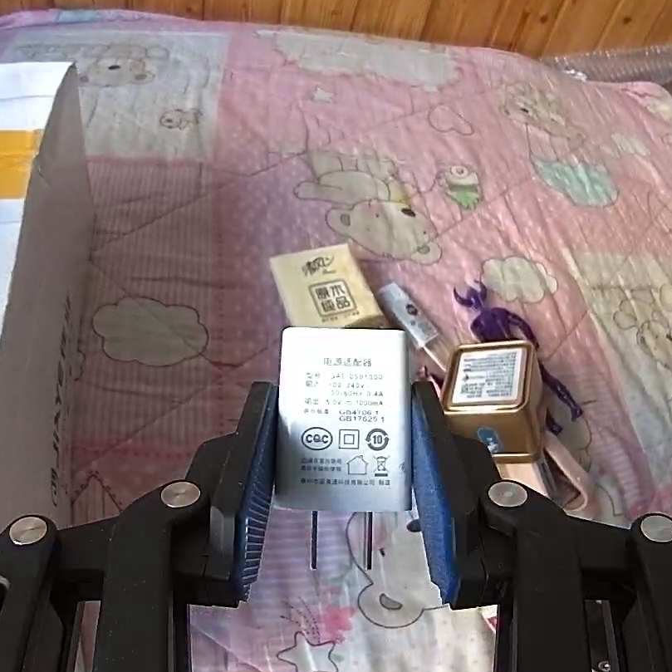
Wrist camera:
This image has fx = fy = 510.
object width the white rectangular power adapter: 2.9 centimeters.
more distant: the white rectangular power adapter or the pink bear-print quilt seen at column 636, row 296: The pink bear-print quilt.
